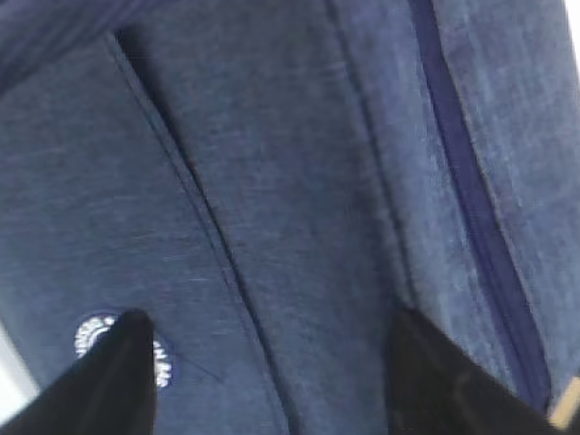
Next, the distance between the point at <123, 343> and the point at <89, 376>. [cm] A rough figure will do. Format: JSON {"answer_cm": 1}
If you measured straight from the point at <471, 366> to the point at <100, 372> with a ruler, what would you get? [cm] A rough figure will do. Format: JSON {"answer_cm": 5}
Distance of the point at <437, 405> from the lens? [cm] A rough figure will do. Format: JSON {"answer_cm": 9}
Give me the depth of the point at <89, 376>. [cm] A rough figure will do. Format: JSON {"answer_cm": 9}
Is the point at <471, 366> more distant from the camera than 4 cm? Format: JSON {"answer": true}
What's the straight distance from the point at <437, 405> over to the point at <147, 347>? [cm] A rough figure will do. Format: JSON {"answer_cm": 5}
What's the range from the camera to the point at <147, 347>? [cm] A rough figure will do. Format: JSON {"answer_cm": 11}
